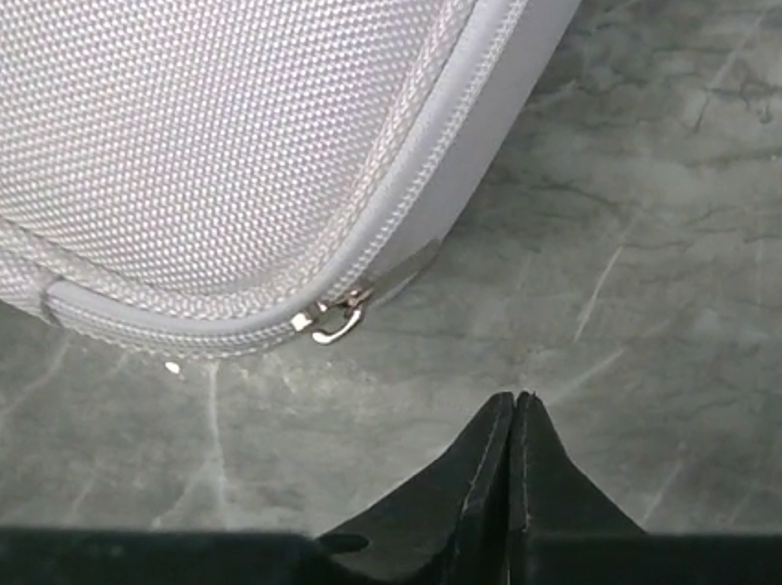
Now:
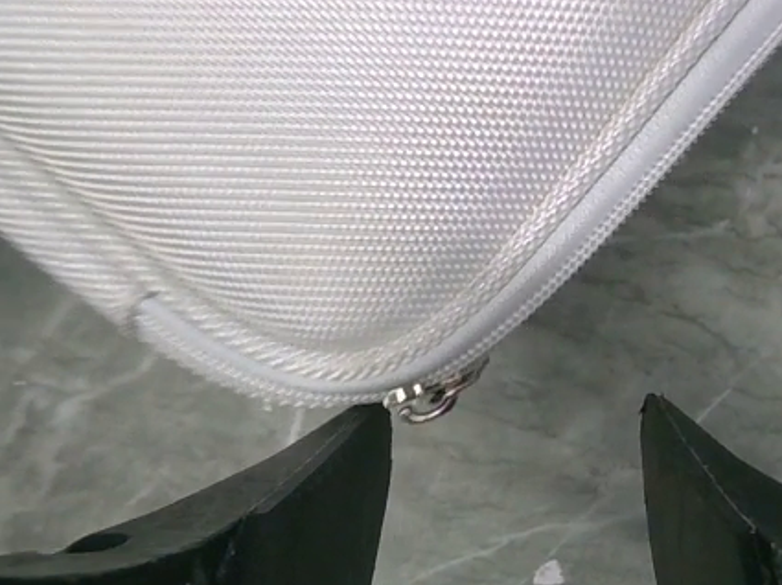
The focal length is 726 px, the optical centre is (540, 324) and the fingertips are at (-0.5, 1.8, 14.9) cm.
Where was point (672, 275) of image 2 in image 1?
[534, 147]
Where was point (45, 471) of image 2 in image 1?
out of view
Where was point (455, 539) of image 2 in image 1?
[394, 462]
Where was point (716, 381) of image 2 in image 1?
[606, 242]
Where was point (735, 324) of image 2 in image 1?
[608, 181]
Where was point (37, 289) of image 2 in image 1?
out of view
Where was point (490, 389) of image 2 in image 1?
[388, 305]
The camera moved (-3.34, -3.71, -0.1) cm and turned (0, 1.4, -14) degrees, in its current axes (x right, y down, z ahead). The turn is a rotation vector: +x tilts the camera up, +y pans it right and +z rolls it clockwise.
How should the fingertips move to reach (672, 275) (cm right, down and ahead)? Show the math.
Same point in image 1: (534, 147)
Lens distortion: small
Corrected for the turn = (534, 147) rotated by (0, -1.4, 14) degrees = (559, 149)
Disparity in y = 149 − 275 = -126 px
Pixels from centre = 149 − 324 = -175 px
Depth = (focal length × move down − pixels from centre × move ahead) / disparity = (726 × (-3.71) − (-175) × (-0.1)) / (-126) = (-2693.46 − 17.5) / (-126) = -2710.96 / (-126) = 21.5 cm
Right of the camera = (x − centre x) × depth / focal length = (672 − 540) × 21.5 / 726 = 3.9 cm
Down from the camera = (y − centre y) × depth / focal length = (275 − 324) × 21.5 / 726 = -1.5 cm
Offset = (right, down, depth) − fingertips = (3.9, -1.5, 21.5) − (-0.5, 1.8, 14.9) = (4.4, -3.3, 6.6) cm
Would the fingertips close on that exact spot? no
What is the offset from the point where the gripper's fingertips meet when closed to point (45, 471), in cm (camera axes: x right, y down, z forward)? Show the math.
Same point in image 1: out of view, so can't triangulate
Estimated depth ≈ 22.2 cm
Right of the camera ≈ -15.4 cm
Down from the camera ≈ 4.6 cm
Offset = (right, down, depth) − fingertips = (-15.4, 4.6, 22.2) − (-0.5, 1.8, 14.9) = (-14.9, 2.8, 7.3) cm
Would the fingertips close on that exact spot? no
